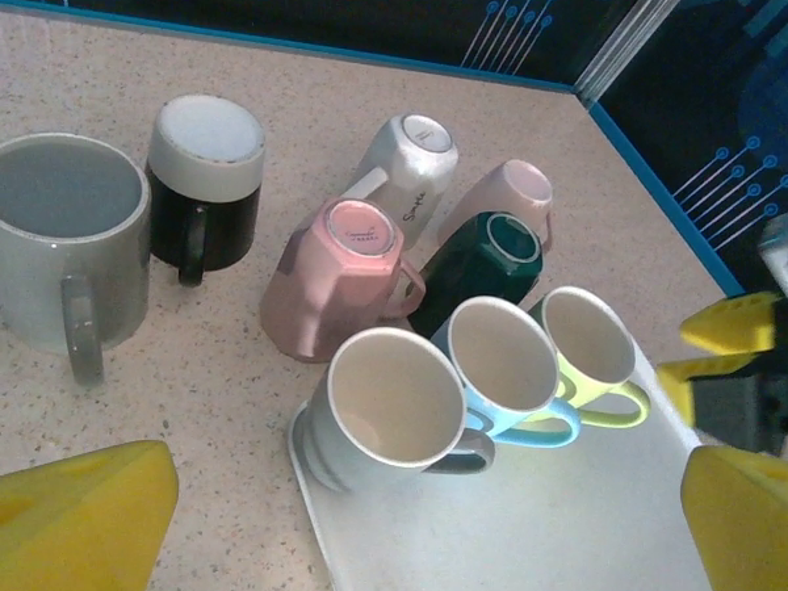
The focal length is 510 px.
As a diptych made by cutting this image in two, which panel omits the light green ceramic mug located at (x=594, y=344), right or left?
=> Left
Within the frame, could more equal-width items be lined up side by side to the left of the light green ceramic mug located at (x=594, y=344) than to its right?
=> Yes
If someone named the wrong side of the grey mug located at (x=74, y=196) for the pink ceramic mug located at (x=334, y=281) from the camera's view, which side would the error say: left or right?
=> Left
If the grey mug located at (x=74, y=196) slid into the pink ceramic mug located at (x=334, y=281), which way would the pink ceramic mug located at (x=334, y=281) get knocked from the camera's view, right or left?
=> Right
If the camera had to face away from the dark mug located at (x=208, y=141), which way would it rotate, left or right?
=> Right
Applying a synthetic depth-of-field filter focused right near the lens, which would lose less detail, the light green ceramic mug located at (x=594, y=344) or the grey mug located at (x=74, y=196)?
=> The grey mug
